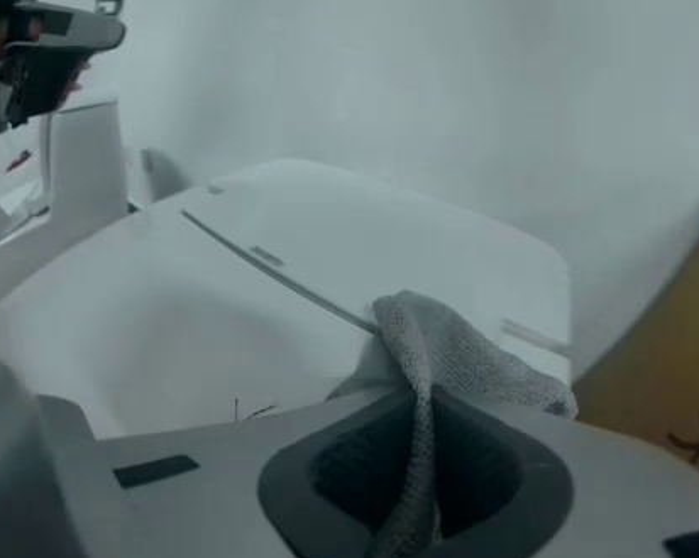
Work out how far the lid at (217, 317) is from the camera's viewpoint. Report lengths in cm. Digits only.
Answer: 16.0
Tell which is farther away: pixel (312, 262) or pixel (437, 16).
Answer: pixel (437, 16)
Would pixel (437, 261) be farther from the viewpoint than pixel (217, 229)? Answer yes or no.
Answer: no
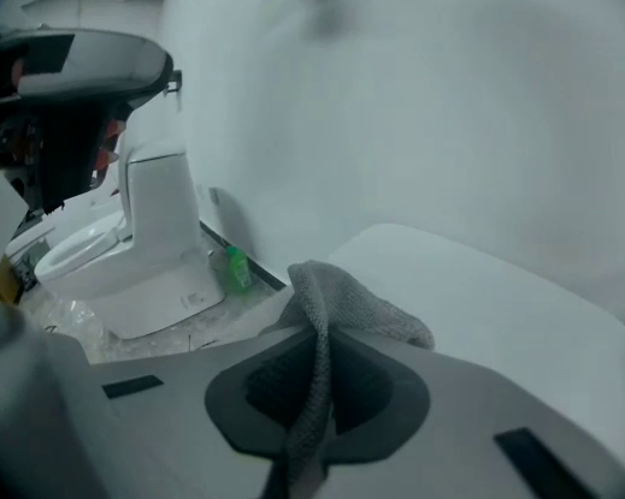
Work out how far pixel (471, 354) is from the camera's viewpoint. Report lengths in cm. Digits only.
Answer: 9.5
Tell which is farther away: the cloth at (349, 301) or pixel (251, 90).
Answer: pixel (251, 90)
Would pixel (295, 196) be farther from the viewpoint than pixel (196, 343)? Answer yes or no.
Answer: no
